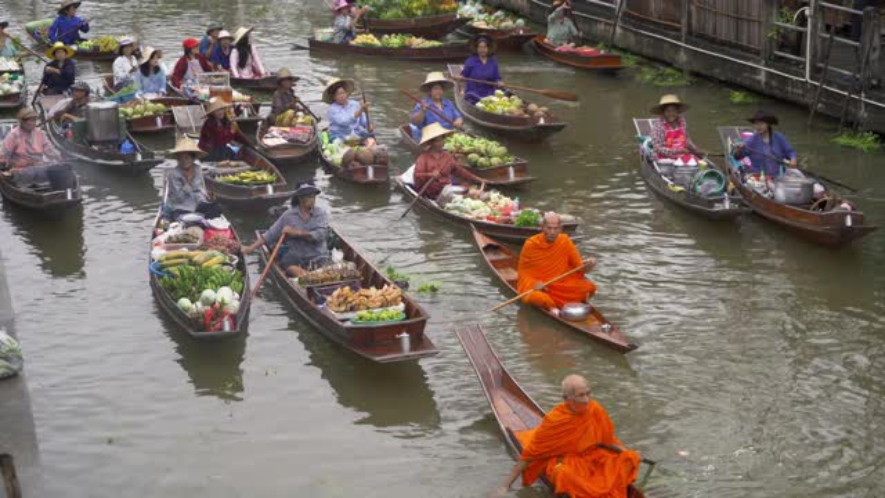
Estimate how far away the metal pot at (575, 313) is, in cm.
1259.4
